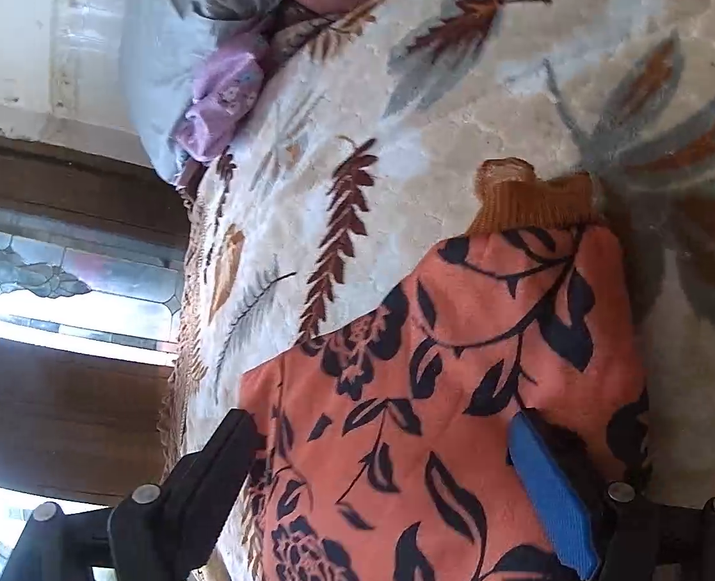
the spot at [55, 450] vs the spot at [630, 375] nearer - the spot at [630, 375]
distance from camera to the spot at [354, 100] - 33 centimeters
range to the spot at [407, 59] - 27 centimeters
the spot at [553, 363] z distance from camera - 10 centimeters
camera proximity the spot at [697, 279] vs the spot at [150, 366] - the spot at [697, 279]
